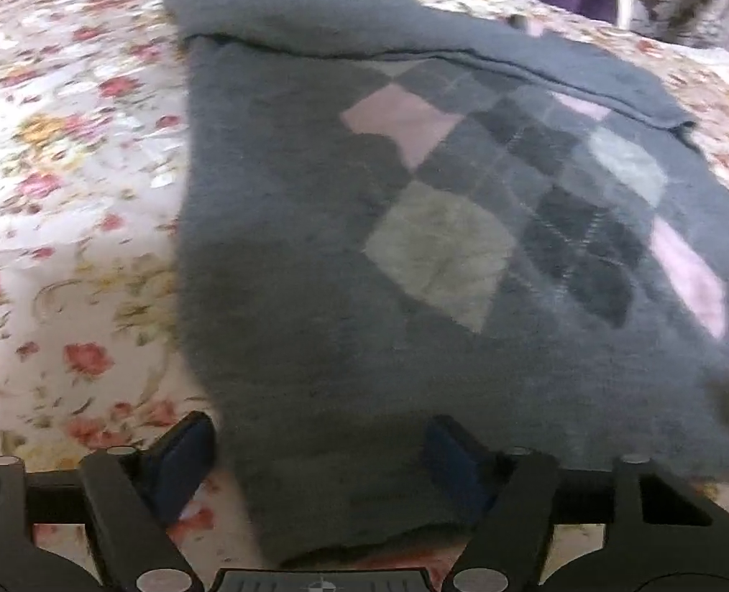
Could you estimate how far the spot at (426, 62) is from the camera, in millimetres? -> 318
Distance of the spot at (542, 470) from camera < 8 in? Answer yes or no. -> Yes
